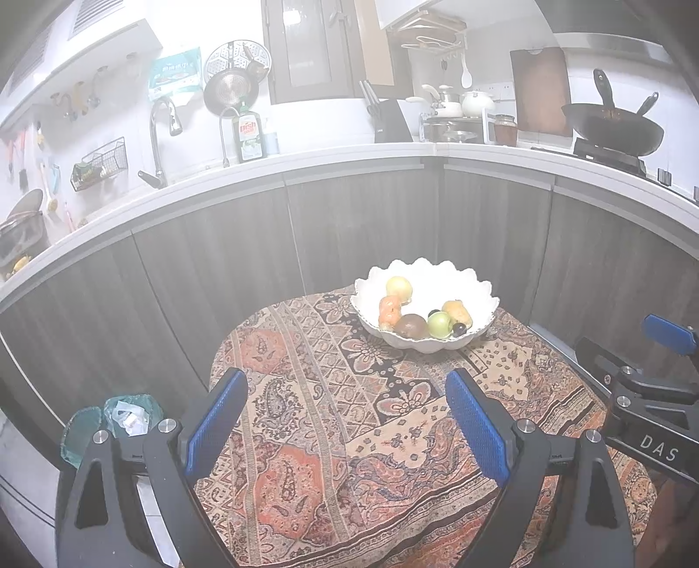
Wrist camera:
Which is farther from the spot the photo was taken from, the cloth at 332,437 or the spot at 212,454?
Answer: the cloth at 332,437
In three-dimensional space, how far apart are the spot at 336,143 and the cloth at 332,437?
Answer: 115.3 centimetres
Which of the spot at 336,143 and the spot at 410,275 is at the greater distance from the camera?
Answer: the spot at 336,143
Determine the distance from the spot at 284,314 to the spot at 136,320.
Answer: 44.1 centimetres
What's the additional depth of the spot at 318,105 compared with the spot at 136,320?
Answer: 38.6 centimetres
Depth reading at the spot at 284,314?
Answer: 59.9 centimetres
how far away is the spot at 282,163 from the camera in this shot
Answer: 54.2 centimetres
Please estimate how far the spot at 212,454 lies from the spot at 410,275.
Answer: 58.2 centimetres
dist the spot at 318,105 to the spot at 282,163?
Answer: 68.5 centimetres
